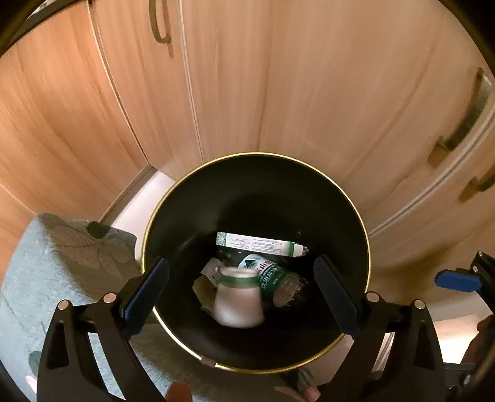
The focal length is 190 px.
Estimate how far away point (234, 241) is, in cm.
32.0
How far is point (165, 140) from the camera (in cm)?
43.9
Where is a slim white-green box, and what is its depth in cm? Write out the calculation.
Location: (260, 244)
Endpoints: (216, 239), (306, 251)
Size in pixels = √((306 − 216)² + (251 − 239)²) = 91 px
Actual size ≈ 15.4 cm
Depth = focal length × actual size / size in pixels = 190 × 15.4 / 91 = 32.2 cm
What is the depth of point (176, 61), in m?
0.217
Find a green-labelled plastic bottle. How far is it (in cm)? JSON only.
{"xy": [278, 278], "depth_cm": 27.5}
